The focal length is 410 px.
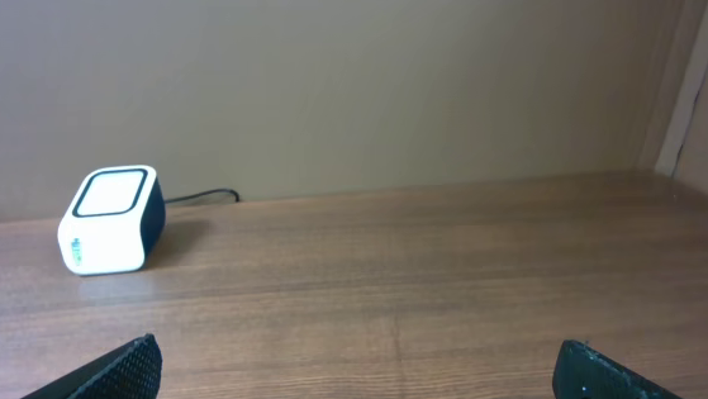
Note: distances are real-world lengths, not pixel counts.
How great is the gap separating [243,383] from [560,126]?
574 mm

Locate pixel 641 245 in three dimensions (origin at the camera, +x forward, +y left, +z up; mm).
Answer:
(467, -332, -53)

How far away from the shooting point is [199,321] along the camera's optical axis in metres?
0.384

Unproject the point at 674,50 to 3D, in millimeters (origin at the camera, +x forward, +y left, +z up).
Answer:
(599, -471, 220)

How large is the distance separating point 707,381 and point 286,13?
0.562 metres

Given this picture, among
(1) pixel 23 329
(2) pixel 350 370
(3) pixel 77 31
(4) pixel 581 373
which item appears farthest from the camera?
(3) pixel 77 31

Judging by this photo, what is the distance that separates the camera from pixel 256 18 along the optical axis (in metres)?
0.530

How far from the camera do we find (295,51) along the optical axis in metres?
0.552

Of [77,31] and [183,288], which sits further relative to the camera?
[77,31]

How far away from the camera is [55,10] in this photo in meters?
0.505

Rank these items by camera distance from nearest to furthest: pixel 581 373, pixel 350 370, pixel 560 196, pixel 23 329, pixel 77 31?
pixel 581 373 → pixel 350 370 → pixel 23 329 → pixel 77 31 → pixel 560 196

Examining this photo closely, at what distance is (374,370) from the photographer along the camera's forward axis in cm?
32.0

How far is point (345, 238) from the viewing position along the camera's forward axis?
0.511 m

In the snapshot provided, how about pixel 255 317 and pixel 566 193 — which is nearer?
pixel 255 317

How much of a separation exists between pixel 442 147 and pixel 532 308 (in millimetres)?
311

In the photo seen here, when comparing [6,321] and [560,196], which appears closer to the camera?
[6,321]

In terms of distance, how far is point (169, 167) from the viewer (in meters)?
0.603

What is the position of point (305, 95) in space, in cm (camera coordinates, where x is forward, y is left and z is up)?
(57.8, 6.7, 14.5)

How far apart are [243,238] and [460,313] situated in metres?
0.286

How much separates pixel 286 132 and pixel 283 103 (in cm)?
4.2

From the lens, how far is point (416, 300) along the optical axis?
39.6 cm

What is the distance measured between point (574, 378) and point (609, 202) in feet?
1.890

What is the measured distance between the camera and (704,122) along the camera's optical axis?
608 millimetres
